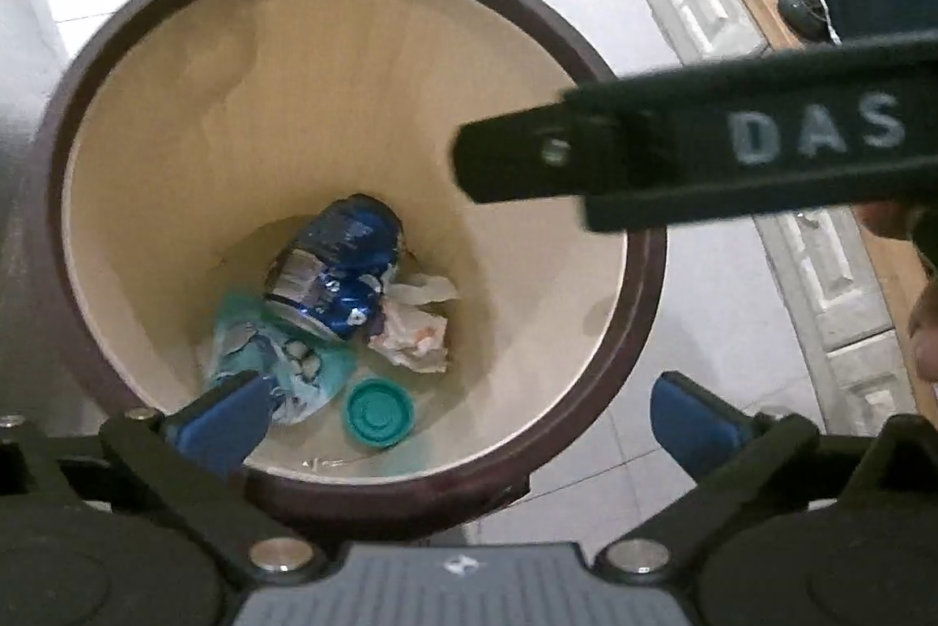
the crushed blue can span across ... 11 cm
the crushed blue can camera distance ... 41 cm
